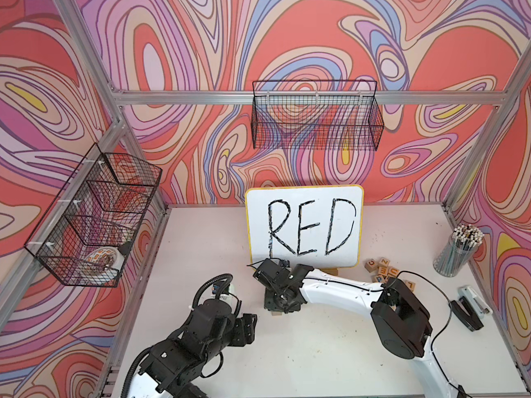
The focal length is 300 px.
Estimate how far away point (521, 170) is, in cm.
87.0
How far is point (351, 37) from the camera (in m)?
0.817
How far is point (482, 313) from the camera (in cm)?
90.5
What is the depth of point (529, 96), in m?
0.851
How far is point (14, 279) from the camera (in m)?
0.580
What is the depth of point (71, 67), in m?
0.773
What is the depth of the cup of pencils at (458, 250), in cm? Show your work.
Real size ≈ 19.6 cm
Edges: (441, 274), (474, 225)
Apparent size = √((474 - 441)² + (274 - 225)²) = 59 px
Depth = focal length × real size / apparent size = 300 × 19.6 / 59 = 99.7 cm
